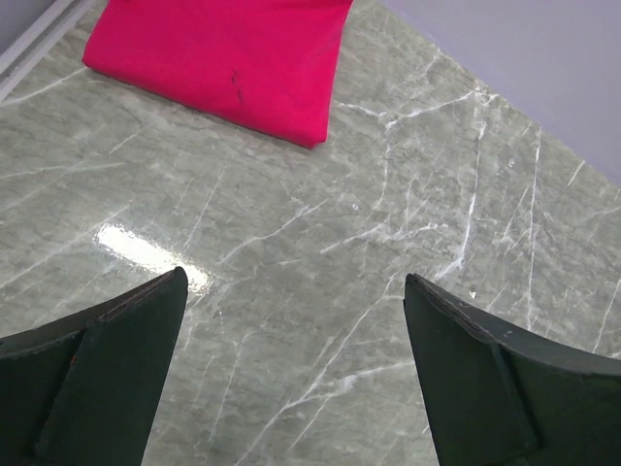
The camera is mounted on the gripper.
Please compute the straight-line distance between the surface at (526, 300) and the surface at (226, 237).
Approx. 0.376 meters.
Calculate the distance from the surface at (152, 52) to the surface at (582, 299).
Approx. 0.591 meters.
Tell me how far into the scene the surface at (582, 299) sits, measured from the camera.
Approx. 0.506 meters.
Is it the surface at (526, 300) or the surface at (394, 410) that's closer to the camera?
The surface at (394, 410).
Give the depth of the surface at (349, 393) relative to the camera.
Approx. 0.369 meters.
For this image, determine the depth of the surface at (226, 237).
Approx. 0.359 meters.
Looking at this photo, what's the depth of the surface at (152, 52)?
Approx. 0.339 meters.
